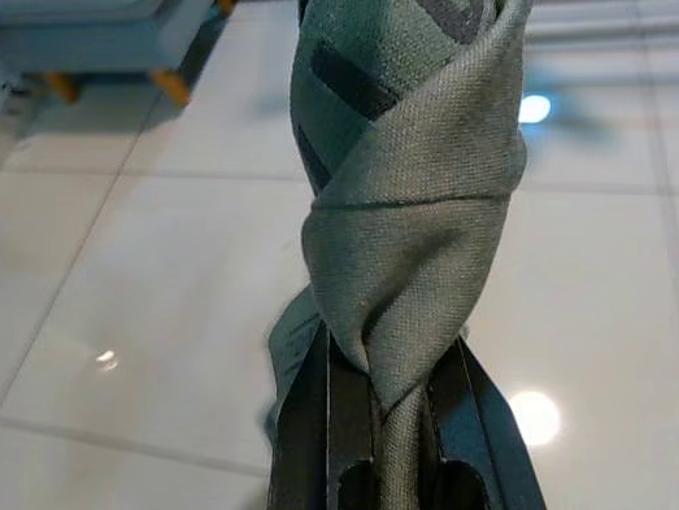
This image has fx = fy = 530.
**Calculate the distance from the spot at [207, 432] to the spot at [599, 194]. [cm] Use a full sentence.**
The spot at [207, 432] and the spot at [599, 194] are 76.9 cm apart.

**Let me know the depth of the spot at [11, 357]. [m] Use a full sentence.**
Along the camera's viewing axis, the spot at [11, 357] is 0.949 m out.

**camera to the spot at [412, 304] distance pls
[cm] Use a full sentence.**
The depth of the spot at [412, 304] is 7.5 cm.

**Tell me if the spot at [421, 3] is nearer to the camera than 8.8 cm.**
Yes

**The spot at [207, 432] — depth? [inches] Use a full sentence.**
Seen from the camera, the spot at [207, 432] lies at a depth of 32.6 in.

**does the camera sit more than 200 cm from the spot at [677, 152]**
No

